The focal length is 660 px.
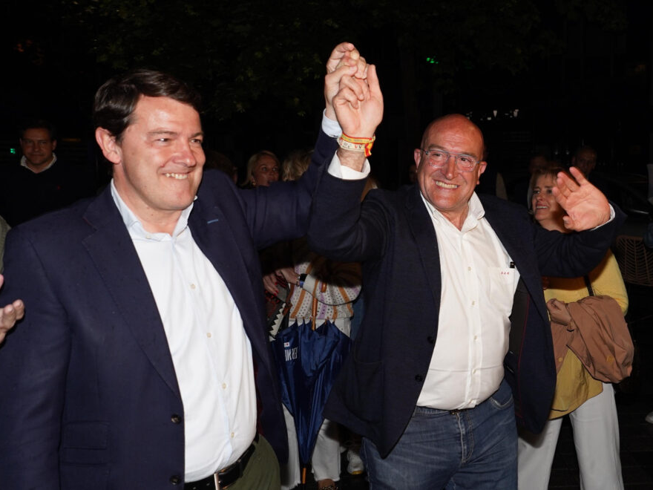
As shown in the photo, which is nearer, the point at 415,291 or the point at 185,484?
the point at 185,484

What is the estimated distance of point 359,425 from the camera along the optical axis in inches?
121

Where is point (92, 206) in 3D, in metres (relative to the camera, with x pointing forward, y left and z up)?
(2.16, 0.76, 0.13)

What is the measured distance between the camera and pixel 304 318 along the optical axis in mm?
4724

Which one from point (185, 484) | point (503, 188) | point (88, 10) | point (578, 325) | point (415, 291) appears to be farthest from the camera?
point (88, 10)

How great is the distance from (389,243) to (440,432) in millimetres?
888

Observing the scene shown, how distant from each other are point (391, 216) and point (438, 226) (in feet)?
0.86

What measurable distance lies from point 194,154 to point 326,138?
1.58 ft

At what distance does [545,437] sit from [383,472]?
5.00 feet

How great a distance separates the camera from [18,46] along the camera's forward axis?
15.5 meters

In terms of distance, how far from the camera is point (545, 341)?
319 cm

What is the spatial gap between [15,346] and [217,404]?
0.66 meters

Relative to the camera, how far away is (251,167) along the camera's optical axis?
6723 millimetres

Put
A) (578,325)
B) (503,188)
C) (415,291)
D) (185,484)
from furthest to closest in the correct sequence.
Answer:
(503,188)
(578,325)
(415,291)
(185,484)

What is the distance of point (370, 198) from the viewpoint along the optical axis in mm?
3108

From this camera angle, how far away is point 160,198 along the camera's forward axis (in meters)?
2.17

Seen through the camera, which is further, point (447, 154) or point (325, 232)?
point (447, 154)

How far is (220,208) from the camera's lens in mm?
2432

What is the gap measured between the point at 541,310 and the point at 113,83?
7.03 feet

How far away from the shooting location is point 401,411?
113 inches

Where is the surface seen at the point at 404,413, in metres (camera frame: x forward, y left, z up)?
(2.88, -0.34, -0.73)

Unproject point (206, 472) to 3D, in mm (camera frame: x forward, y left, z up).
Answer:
(2233, 404, -767)

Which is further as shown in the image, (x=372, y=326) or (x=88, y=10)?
(x=88, y=10)
